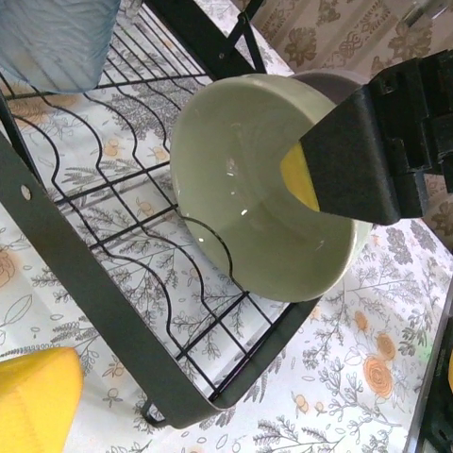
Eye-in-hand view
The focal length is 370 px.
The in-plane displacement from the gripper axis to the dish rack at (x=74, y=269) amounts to 10 centimetres left and 3 centimetres down.
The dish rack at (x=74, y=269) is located 14 centimetres from the end effector's fingertips.
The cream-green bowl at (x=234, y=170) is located 21 centimetres from the end effector's fingertips.
